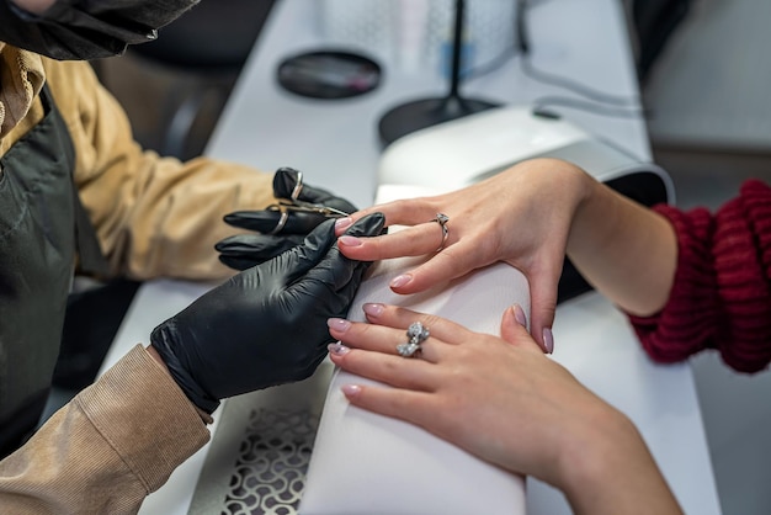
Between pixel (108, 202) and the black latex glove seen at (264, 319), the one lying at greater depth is pixel (108, 202).
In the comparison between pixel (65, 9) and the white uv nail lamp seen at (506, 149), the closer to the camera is pixel (65, 9).
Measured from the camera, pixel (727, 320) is ninety-five centimetres away.
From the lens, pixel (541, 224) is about eighty-seven centimetres away.
